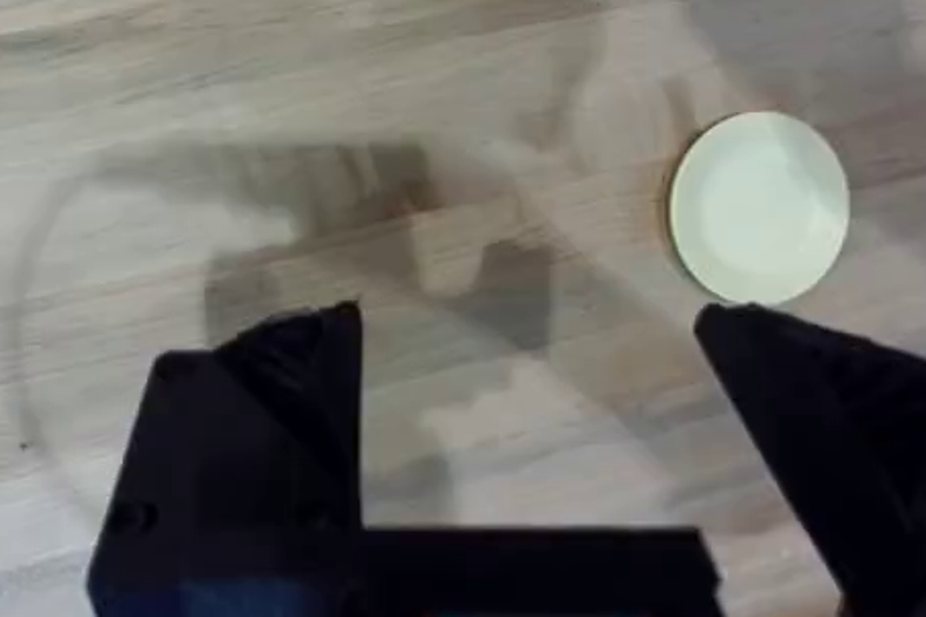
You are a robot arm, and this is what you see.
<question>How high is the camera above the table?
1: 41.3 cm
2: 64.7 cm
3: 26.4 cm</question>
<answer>1</answer>
